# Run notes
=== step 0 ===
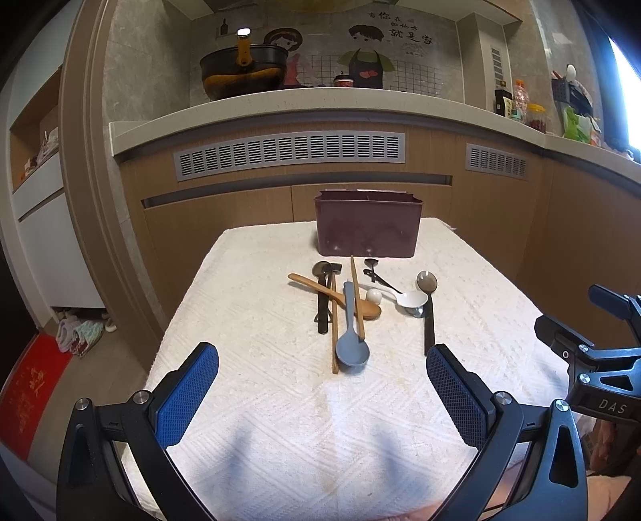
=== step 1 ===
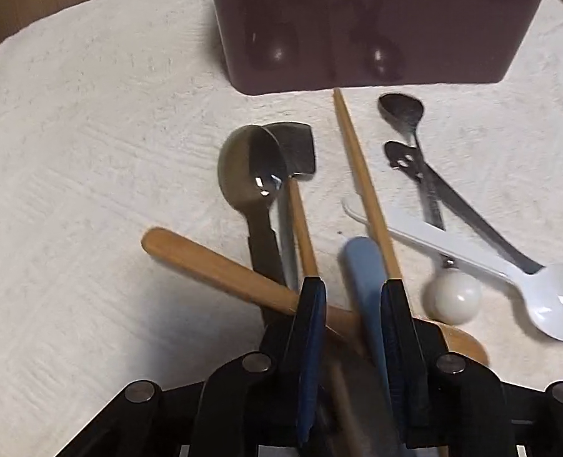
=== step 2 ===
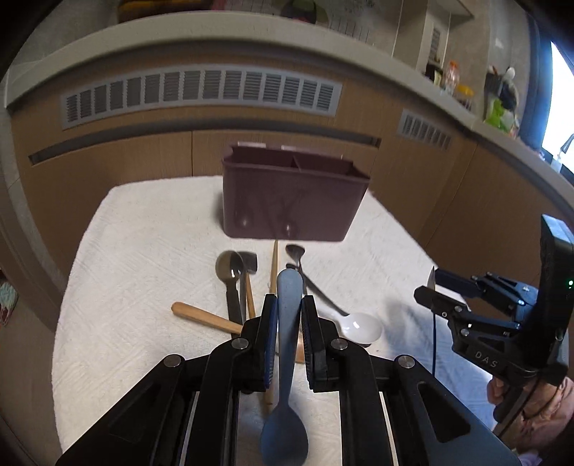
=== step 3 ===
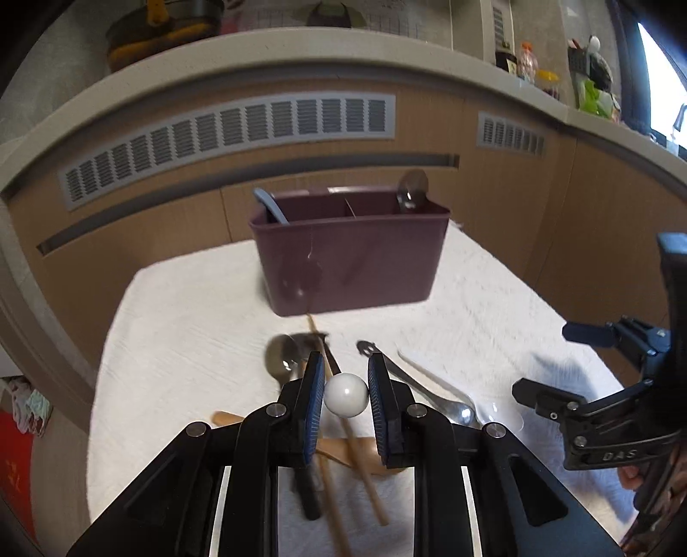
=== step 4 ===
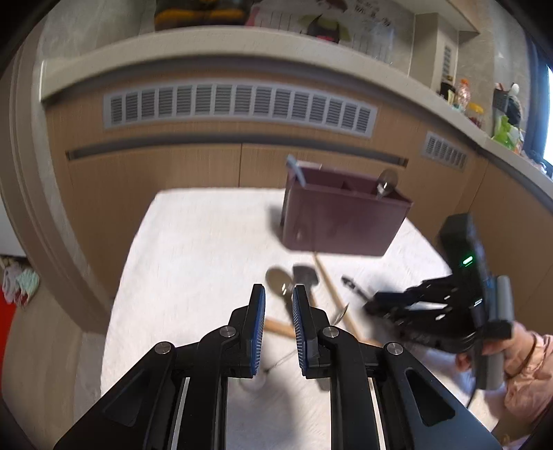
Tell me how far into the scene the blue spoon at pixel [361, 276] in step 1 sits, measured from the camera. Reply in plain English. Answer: 14.2 cm.
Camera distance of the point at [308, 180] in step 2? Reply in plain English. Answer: About 24.4 cm from the camera.
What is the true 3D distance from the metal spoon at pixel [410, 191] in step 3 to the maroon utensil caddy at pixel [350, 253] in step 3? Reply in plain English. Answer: 11.0 cm
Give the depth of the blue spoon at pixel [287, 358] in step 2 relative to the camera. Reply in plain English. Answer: Around 11.5 cm.
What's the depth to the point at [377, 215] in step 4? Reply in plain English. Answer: 26.9 cm or so.
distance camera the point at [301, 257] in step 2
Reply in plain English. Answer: Somewhere near 28.3 cm.
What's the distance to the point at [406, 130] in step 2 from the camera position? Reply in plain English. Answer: Depth: 47.3 cm.
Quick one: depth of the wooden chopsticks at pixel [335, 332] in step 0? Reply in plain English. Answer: 27.6 cm from the camera.
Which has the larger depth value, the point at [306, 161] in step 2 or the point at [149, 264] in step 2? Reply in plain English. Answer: Looks like the point at [306, 161] in step 2.
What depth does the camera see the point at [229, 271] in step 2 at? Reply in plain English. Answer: Depth: 23.7 cm.
